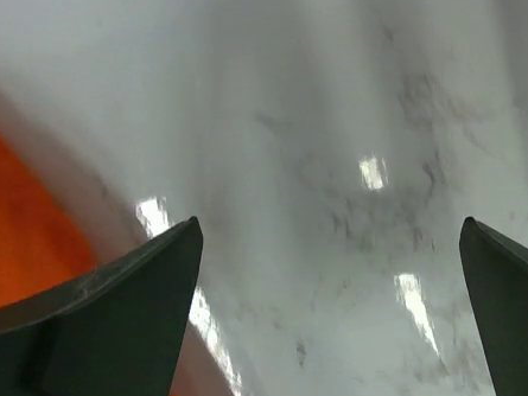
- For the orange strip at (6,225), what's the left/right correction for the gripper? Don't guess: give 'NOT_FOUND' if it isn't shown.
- Left: 4.1 inches
